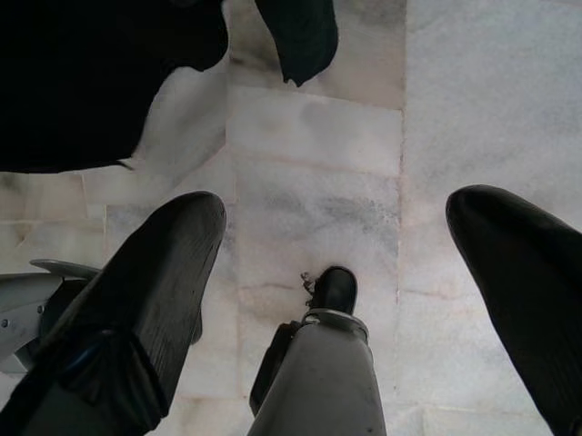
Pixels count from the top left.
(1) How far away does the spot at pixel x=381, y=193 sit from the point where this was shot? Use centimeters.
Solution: 60.5
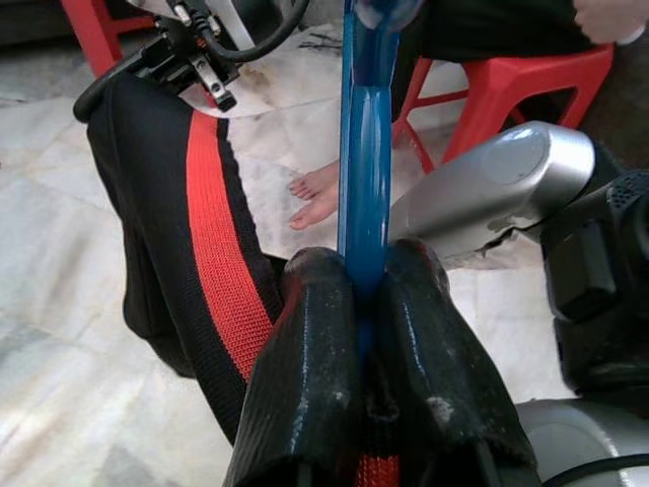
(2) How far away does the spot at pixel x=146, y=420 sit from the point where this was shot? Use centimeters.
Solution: 80.4
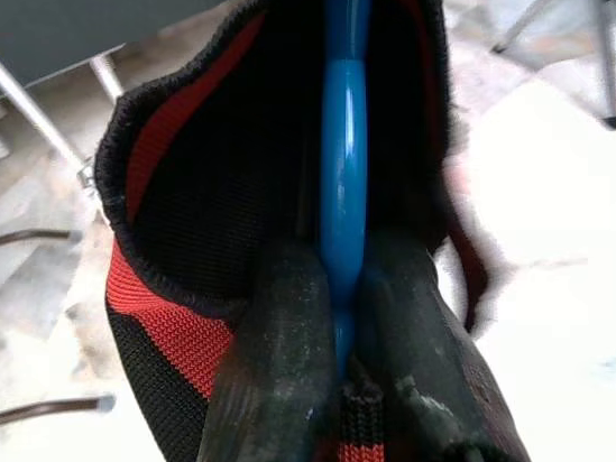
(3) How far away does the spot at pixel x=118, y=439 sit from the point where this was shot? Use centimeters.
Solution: 77.6
